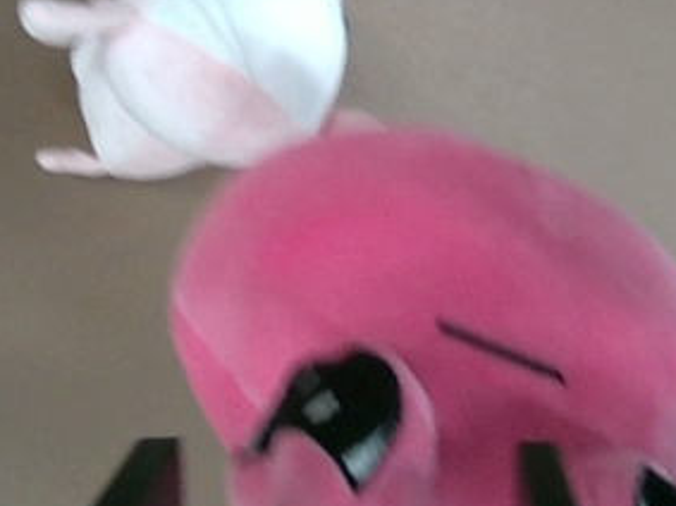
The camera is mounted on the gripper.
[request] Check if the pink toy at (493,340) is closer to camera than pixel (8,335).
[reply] Yes
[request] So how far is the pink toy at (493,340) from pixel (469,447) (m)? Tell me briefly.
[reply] 0.021 m
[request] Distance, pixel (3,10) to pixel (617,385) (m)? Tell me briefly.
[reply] About 0.413 m, straight-line.
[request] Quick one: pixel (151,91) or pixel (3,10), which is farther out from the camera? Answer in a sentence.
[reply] Pixel (3,10) is further away.
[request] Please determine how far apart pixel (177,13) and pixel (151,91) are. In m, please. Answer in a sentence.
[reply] My estimate is 0.035 m.
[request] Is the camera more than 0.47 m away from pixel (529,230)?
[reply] No
